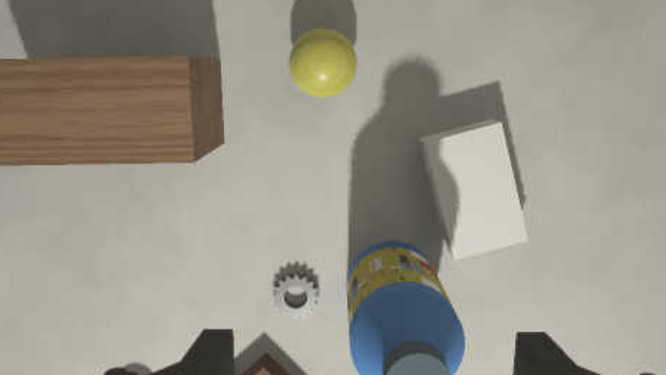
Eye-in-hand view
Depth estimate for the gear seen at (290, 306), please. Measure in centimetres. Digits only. 38.4
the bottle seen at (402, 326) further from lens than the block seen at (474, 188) No.
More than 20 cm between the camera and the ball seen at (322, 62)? Yes.
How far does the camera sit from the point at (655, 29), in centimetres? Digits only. 35.7
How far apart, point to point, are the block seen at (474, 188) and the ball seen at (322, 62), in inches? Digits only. 4.7
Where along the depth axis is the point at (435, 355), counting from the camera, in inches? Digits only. 10.4
